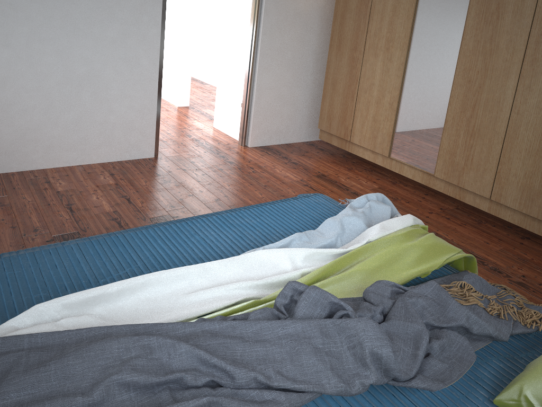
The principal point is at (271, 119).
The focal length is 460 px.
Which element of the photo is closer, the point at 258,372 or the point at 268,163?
the point at 258,372

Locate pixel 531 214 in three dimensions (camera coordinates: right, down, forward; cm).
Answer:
(162, 59, 288)

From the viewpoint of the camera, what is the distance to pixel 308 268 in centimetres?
174

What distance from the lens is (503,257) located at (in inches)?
110

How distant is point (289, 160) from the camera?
4.13m

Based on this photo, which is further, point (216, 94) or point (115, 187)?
point (216, 94)

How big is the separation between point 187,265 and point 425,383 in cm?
95

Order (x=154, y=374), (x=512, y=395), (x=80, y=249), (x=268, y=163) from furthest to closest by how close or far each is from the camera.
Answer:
(x=268, y=163) > (x=80, y=249) > (x=512, y=395) > (x=154, y=374)

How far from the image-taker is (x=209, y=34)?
7322mm

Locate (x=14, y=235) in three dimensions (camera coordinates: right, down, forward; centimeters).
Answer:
(-135, 61, 243)

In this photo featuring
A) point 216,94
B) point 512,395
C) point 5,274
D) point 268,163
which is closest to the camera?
point 512,395

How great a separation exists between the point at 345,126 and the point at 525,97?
5.17 feet

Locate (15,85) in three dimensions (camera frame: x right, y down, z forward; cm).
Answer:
(-171, -23, 309)

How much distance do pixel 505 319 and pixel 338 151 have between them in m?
3.01

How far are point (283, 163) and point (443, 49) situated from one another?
63.1 inches

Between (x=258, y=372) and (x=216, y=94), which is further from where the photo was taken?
(x=216, y=94)

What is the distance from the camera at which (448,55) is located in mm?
3299

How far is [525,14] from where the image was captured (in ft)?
9.33

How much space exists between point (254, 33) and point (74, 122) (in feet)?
5.55

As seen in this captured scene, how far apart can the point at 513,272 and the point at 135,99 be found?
111 inches

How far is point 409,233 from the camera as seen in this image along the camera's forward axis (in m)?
2.07

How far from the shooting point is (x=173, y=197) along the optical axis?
10.2 feet

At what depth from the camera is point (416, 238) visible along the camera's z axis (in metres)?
2.05
